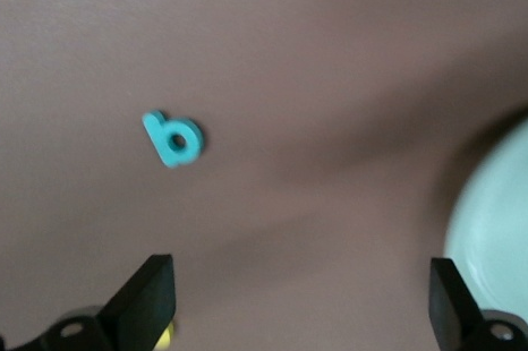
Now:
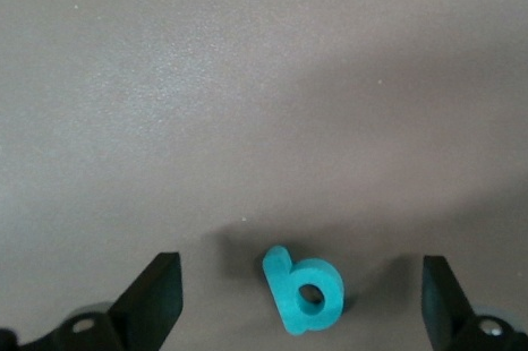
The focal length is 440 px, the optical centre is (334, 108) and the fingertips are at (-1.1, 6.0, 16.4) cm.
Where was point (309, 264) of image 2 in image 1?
[175, 119]
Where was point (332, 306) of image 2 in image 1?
[193, 148]
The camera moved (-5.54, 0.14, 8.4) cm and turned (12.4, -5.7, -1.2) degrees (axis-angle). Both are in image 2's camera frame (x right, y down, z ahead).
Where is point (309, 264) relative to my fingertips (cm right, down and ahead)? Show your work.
In image 1: (175, 119)
Lens distortion: small
Without the rotation = (175, 119) rotated by (-12.4, 5.7, 1.2) degrees = (218, 212)
Parallax in x = 218 - 309 = -91 px
Pixels from centre = 218 - 334 = -116 px
Depth = (focal length × move right - pixels from centre × move ahead) / parallax = (440 × (-5.54) - (-116) × 8.4) / (-91) = (-2437.6 - (-974.4)) / (-91) = -1463.2 / (-91) = 16.1 cm
Right of the camera = (x - centre x) × depth / focal length = (309 - 334) × 16.1 / 440 = -0.9 cm
Down from the camera = (y - centre y) × depth / focal length = (264 - 108) × 16.1 / 440 = 5.7 cm
Offset = (right, down, depth) - fingertips = (-0.9, 5.7, 16.1) - (-1.1, 6.0, 16.4) = (0.2, -0.3, -0.3) cm
Between the fingers? yes
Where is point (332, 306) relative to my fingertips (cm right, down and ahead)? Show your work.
In image 1: (193, 148)
Lens distortion: small
Without the rotation = (193, 148) rotated by (-12.4, 5.7, 1.2) degrees = (233, 242)
Parallax in x = 233 - 332 = -99 px
Pixels from centre = 233 - 334 = -101 px
Depth = (focal length × move right - pixels from centre × move ahead) / parallax = (440 × (-5.54) - (-101) × 8.4) / (-99) = (-2437.6 - (-848.4)) / (-99) = -1589.2 / (-99) = 16.1 cm
Right of the camera = (x - centre x) × depth / focal length = (332 - 334) × 16.1 / 440 = -0.1 cm
Down from the camera = (y - centre y) × depth / focal length = (306 - 108) × 16.1 / 440 = 7.2 cm
Offset = (right, down, depth) - fingertips = (-0.1, 7.2, 16.1) - (-1.1, 6.0, 16.4) = (1.0, 1.2, -0.3) cm
Between the fingers? maybe
